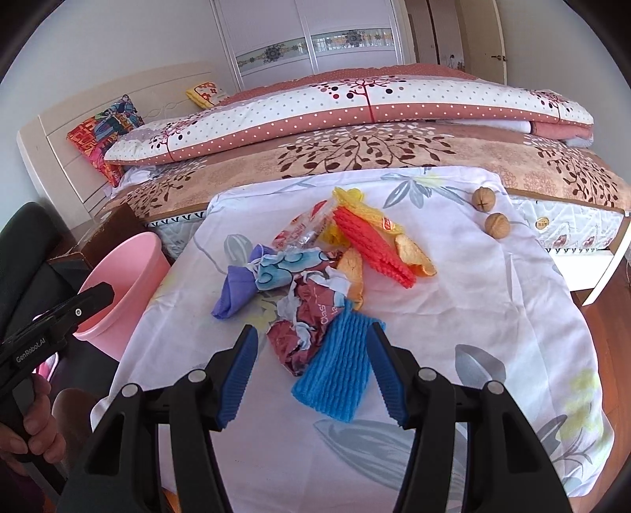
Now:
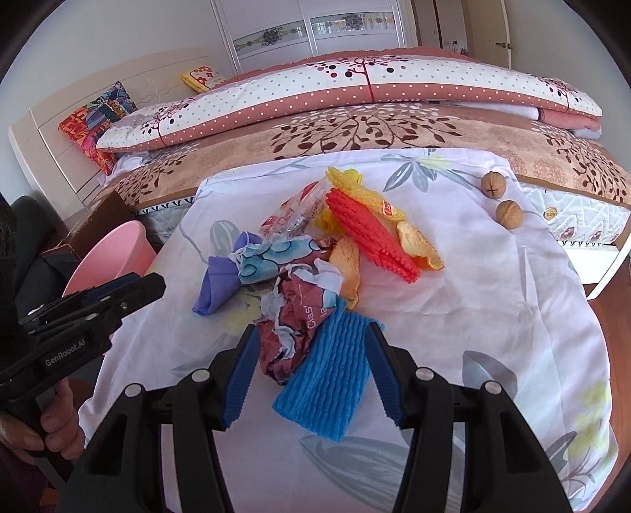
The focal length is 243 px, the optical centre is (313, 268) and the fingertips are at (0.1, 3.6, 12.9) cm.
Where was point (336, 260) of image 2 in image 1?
[342, 269]
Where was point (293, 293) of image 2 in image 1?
[309, 294]
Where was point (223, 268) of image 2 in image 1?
[242, 276]
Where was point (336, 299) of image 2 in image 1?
[344, 300]
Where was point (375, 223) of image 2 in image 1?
[376, 237]
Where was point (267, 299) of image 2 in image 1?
[282, 303]
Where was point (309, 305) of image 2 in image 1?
[322, 304]
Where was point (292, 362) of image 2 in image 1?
[308, 353]
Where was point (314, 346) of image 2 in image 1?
[326, 339]
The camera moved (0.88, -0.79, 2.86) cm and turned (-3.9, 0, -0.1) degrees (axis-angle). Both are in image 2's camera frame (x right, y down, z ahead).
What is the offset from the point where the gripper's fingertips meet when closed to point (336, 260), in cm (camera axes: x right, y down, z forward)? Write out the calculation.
Match in image 1: (342, 269)
Lens distortion: small
Corrected for the turn = (342, 269) rotated by (3.9, 0, 0.1) degrees = (342, 252)
Shift in y = 252 − 260 = -8 px, too small to triangulate
Estimated depth ≈ 20.1 cm
Right of the camera = (x − centre x) × depth ÷ focal length = (336 − 313) × 20.1 ÷ 243 = 1.9 cm
Down from the camera = (y − centre y) × depth ÷ focal length = (260 − 268) × 20.1 ÷ 243 = -0.7 cm
Offset = (right, down, depth) − fingertips = (1.9, -0.7, 20.1) − (0.1, 3.6, 12.9) = (1.8, -4.3, 7.2) cm
Between the fingers? no
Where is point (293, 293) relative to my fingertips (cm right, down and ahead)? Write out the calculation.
Match in image 1: (309, 294)
Lens distortion: small
Corrected for the turn = (309, 294) rotated by (3.9, 0, 0.1) degrees = (309, 277)
Shift in x = 309 − 293 = 16 px
Pixels from centre = 309 − 313 = -4 px
Depth = (focal length × move right − pixels from centre × move ahead) ÷ shift = (243 × 0.88 − (-4) × 2.86) ÷ 16 = (213.84 − (-11.44)) ÷ 16 = 225.28 ÷ 16 = 14.1 cm
Right of the camera = (x − centre x) × depth ÷ focal length = (293 − 313) × 14.1 ÷ 243 = -1.2 cm
Down from the camera = (y − centre y) × depth ÷ focal length = (293 − 268) × 14.1 ÷ 243 = 1.5 cm
Offset = (right, down, depth) − fingertips = (-1.2, 1.5, 14.1) − (0.1, 3.6, 12.9) = (-1.3, -2.1, 1.2) cm
Between the fingers? no
